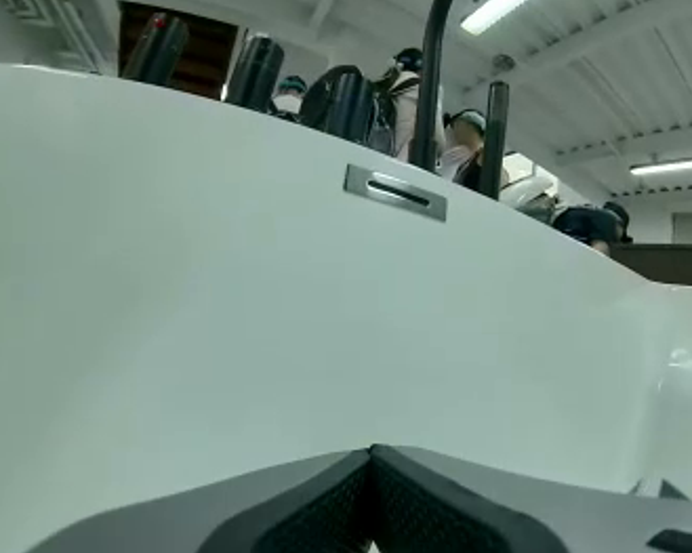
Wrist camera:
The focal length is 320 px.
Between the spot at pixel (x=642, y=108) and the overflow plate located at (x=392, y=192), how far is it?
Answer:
approx. 13.3 ft
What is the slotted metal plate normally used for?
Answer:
It lets excess water drain away so the basin doesn't overflow.
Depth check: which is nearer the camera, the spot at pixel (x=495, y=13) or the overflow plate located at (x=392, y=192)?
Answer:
the overflow plate located at (x=392, y=192)
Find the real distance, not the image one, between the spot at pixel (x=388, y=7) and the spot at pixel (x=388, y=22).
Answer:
approx. 0.6 ft
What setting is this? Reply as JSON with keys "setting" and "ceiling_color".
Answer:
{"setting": "indoors", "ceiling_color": "white"}
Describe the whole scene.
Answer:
The camera looks up from inside a smooth white basin with a slotted metal plate near its rim. Several dark cylindrical posts and a dark curved pipe rise beyond the edge. Behind them are a few people wearing headgear, under a white ceiling with bright lights.
